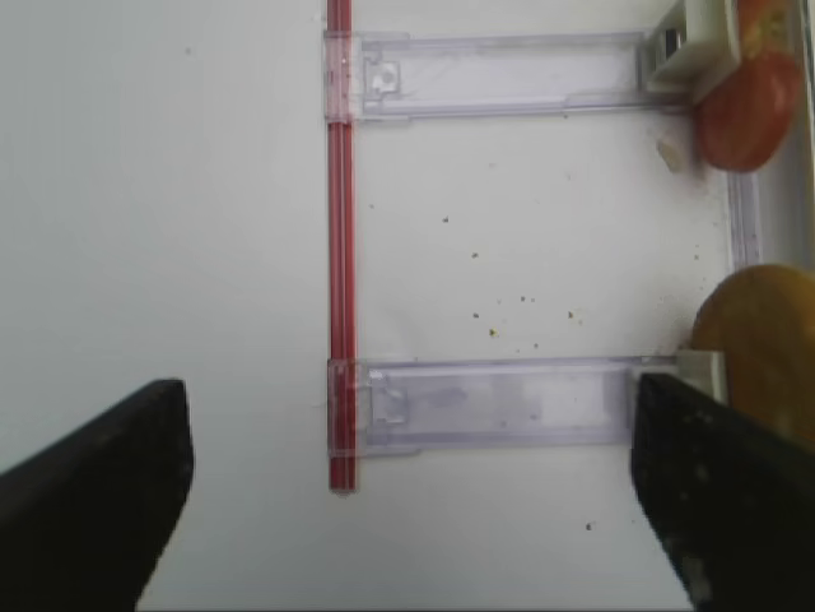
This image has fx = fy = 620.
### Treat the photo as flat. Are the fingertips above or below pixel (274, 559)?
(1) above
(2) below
(1)

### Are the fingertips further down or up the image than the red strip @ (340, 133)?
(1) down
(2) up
(1)

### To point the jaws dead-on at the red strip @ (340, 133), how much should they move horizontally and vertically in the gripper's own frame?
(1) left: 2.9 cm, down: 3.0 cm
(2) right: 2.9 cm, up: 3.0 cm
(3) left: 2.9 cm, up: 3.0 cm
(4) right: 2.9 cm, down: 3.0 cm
(3)

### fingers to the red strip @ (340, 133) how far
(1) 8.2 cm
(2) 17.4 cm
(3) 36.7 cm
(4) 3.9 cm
(2)

